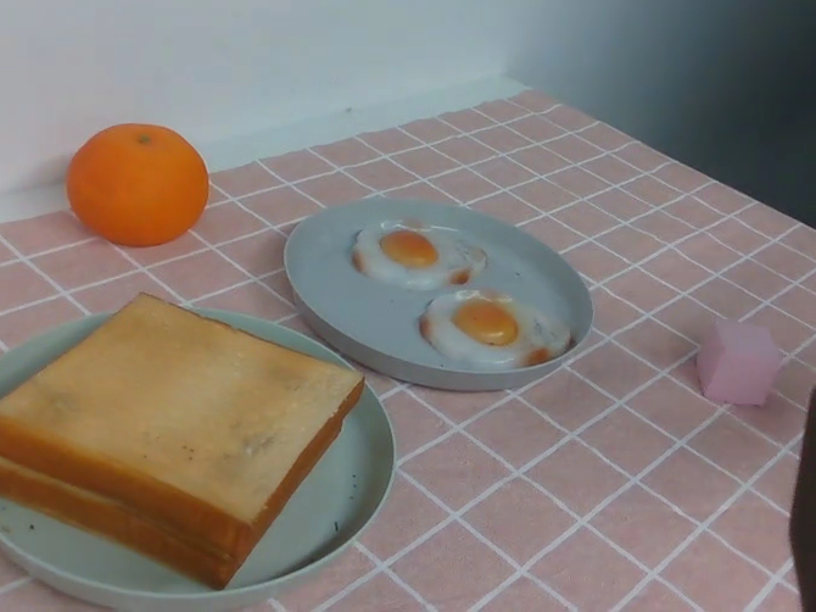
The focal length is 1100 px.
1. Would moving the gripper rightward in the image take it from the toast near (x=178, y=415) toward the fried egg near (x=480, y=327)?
yes
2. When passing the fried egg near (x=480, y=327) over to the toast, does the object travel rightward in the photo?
no
